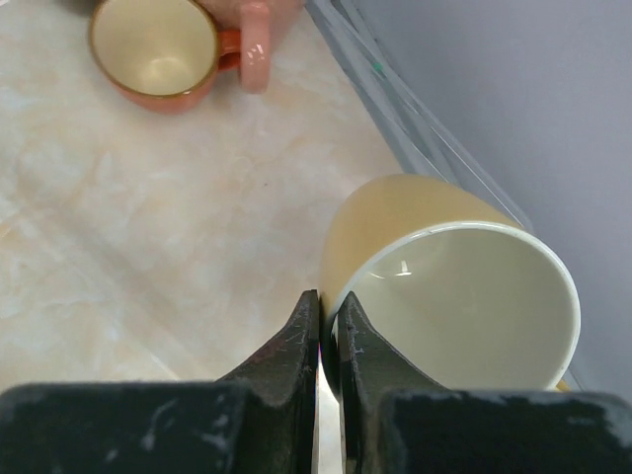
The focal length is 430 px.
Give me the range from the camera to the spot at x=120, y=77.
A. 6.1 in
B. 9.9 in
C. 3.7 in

B. 9.9 in

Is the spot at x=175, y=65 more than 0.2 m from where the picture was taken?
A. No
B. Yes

B. Yes

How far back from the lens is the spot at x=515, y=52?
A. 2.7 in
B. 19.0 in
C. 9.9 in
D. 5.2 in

C. 9.9 in

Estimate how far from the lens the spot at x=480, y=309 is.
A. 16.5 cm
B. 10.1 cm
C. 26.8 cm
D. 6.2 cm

A. 16.5 cm

